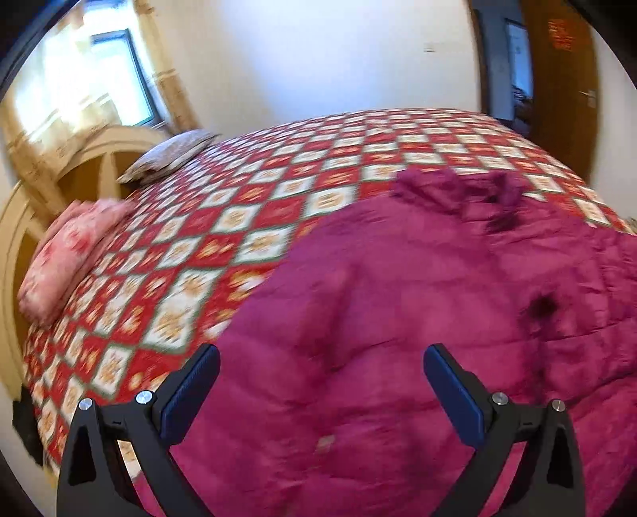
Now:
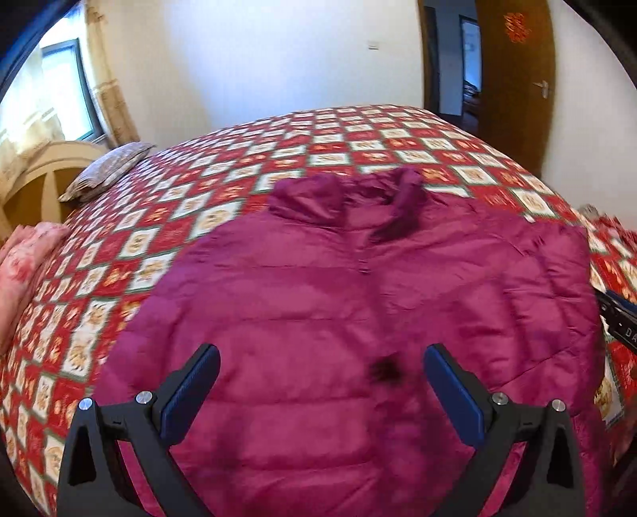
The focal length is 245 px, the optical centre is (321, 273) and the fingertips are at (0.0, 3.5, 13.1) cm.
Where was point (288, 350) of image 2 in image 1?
[454, 307]
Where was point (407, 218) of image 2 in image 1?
[512, 214]
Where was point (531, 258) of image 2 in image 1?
[600, 254]
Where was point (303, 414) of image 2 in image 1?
[475, 356]
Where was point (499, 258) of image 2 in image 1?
[580, 252]
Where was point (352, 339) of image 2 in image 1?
[494, 301]
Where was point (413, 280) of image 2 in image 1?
[523, 262]
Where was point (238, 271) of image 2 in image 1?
[395, 243]
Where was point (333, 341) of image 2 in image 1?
[479, 302]
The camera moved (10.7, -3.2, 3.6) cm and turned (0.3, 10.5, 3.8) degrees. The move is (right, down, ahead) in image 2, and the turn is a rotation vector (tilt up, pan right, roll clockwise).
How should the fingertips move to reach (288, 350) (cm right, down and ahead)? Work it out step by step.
In image 1: (454, 307)
Lens distortion: too large to triangulate
Depth by eye ≈ 16.9 cm
Right of the camera ≈ -2.3 cm
Down from the camera ≈ 5.6 cm
From the fingertips = (right, down, depth) - fingertips = (-2.3, 5.6, 16.9) - (0.0, 3.5, 13.1) = (-2.3, 2.1, 3.8) cm
Would closing now pinch that exact spot? no
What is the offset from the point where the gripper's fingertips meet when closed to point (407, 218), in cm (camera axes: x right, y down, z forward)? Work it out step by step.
In image 1: (512, 214)
Lens distortion: too large to triangulate
Depth by eye ≈ 26.4 cm
Right of the camera ≈ 9.9 cm
Down from the camera ≈ -6.3 cm
From the fingertips = (right, down, depth) - fingertips = (9.9, -6.3, 26.4) - (0.0, 3.5, 13.1) = (9.9, -9.8, 13.3) cm
Would closing now pinch that exact spot? no
